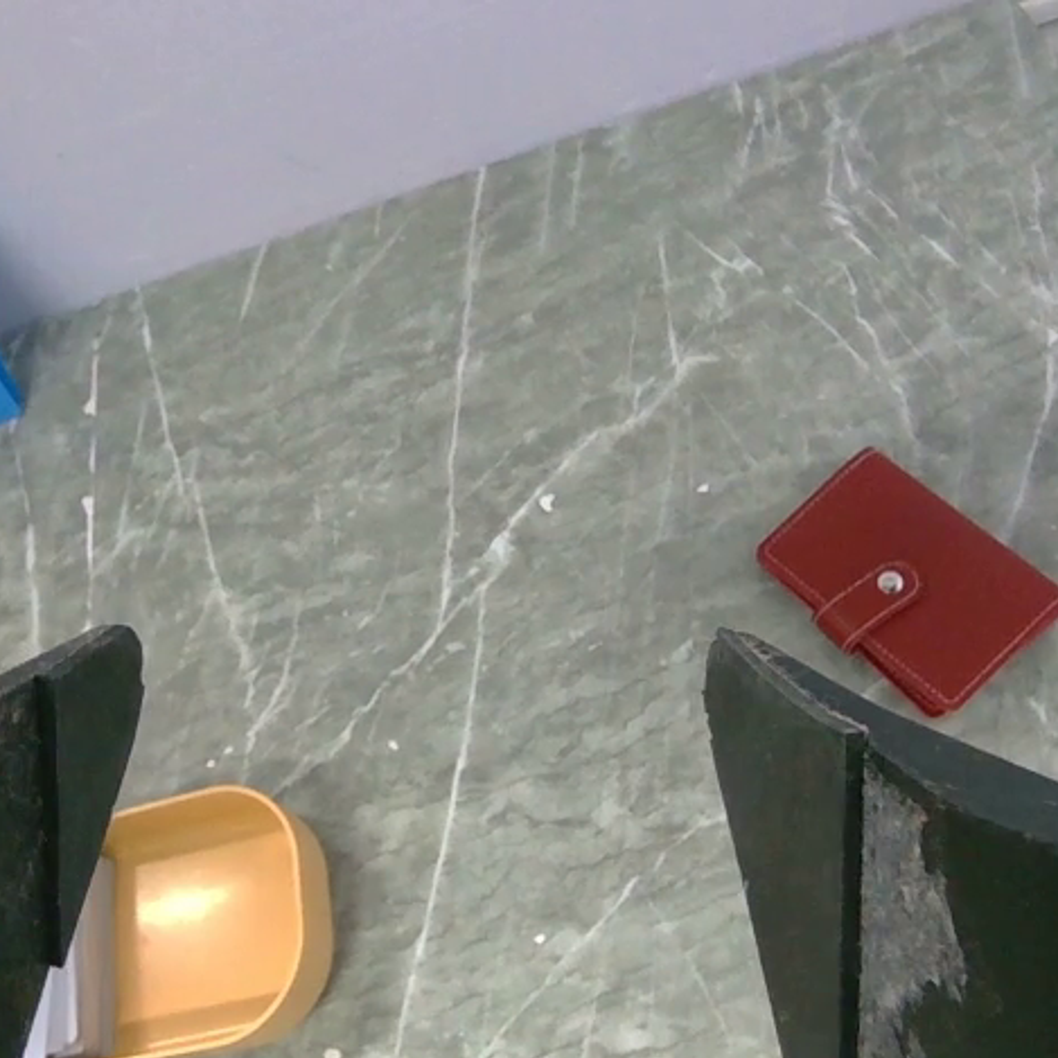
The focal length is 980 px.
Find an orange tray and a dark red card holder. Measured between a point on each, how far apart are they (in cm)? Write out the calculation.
Orange tray: at (224, 912), depth ~ 43.5 cm
Dark red card holder: at (928, 598), depth ~ 40.1 cm
Difference across the image ~ 33.0 cm
Depth difference = 43.5 - 40.1 = 3.4 cm
Straight-line distance = sqrt(difference across the image**2 + depth difference**2) = sqrt(33.0**2 + 3.4**2) = 33.2 cm
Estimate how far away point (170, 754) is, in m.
0.484
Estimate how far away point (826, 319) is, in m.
0.502
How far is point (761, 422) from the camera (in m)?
0.483
